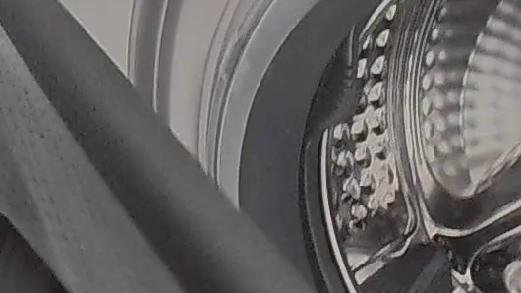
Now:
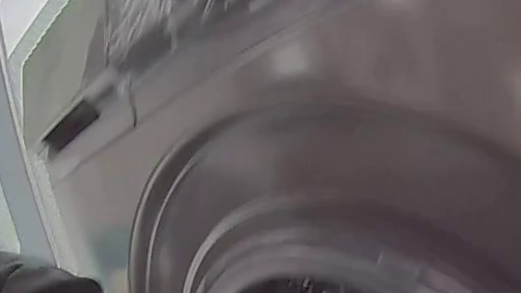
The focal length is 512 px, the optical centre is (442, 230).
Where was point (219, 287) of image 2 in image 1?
[265, 31]
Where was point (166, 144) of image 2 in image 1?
out of view
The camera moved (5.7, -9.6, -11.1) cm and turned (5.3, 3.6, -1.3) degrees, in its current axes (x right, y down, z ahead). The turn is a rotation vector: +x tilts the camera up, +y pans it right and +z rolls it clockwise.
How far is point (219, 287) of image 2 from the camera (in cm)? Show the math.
Match in image 1: (265, 31)
Lens distortion: too large to triangulate
Estimated depth ≈ 30.0 cm
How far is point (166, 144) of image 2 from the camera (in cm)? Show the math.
Match in image 1: out of view, so can't triangulate
Estimated depth ≈ 27.8 cm
